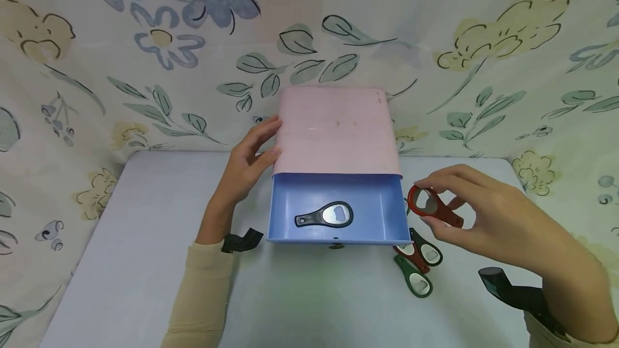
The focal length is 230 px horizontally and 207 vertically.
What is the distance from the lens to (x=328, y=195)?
373 mm

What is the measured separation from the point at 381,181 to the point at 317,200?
0.112 meters

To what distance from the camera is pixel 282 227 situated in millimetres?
343

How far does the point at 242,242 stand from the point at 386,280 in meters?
0.300

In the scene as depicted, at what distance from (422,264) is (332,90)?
16.86 inches

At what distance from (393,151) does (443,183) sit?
0.113m

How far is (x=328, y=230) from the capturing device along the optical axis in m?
0.347

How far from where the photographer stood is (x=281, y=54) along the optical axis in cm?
34.2

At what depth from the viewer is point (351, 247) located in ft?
1.585

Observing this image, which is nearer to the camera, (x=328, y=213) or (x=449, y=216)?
(x=449, y=216)

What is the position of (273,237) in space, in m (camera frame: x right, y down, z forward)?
(-0.054, 0.104, 0.335)

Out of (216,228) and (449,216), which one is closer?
(449,216)

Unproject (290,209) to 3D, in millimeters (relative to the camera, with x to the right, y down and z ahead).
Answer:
(-31, 63, 358)

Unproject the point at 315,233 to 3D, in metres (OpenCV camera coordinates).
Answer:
(0.008, 0.099, 0.341)

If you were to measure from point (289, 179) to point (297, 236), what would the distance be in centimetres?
10.1

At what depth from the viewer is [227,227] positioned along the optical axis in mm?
375

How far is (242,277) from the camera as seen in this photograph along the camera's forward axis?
450mm

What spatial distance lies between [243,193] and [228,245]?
10.3cm

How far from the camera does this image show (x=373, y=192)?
0.376m

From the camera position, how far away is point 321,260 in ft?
1.547
